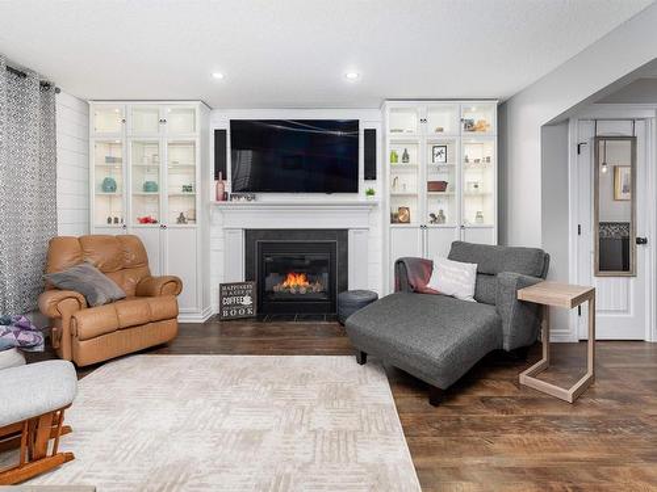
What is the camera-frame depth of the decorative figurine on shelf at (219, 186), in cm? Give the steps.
Edges: (219, 171), (220, 201)
True size parallel to the image plane ≈ 36.8 cm
Size in pixels = √((220 - 219)² + (201 - 171)²) = 30 px
Focal length ≈ 360 px
Depth = focal length × true size / size in pixels = 360 × 36.8 / 30 = 441.6 cm
